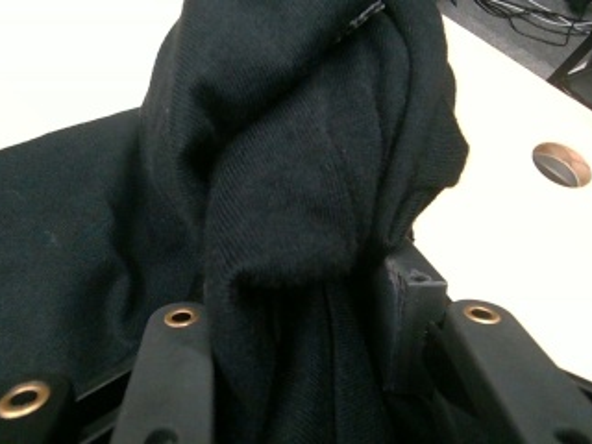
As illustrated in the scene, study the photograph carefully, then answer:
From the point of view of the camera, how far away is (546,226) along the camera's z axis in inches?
12.39

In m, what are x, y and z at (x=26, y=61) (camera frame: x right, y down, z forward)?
(-0.224, -0.133, 0.318)

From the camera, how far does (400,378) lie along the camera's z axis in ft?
0.255

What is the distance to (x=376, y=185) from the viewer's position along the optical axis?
8.0 centimetres

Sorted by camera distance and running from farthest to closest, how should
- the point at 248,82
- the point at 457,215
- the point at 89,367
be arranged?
the point at 457,215 > the point at 89,367 > the point at 248,82

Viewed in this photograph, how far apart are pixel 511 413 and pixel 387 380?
2.9 centimetres

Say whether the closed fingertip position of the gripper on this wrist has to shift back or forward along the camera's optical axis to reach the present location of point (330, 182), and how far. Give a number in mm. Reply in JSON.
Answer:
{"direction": "back", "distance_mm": 39}

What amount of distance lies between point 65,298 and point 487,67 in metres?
0.424

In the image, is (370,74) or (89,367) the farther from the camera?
(89,367)

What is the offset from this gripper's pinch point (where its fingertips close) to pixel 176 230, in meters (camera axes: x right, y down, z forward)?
(-0.042, -0.006, 0.021)

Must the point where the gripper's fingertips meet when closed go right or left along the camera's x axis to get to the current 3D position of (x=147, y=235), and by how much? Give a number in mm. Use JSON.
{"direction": "left", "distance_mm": 56}

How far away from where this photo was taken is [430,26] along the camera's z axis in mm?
84

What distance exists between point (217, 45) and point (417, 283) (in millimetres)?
57

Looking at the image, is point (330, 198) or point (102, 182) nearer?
point (330, 198)

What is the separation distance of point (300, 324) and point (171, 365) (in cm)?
2.5

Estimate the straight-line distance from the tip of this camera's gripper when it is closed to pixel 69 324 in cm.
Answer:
7.2

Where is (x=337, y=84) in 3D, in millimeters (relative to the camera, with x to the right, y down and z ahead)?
(8, -27, 81)

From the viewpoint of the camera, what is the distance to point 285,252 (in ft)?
0.233

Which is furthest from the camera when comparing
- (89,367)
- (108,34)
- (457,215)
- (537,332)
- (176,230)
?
(108,34)

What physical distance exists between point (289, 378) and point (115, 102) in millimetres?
302

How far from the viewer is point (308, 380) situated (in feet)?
0.234

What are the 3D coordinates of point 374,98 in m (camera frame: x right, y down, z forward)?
(0.016, -0.025, 0.082)

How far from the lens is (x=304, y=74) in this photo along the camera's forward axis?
0.256 ft

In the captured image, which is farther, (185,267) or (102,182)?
(102,182)

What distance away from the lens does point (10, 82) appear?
30.4 cm

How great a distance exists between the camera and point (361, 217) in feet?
0.257
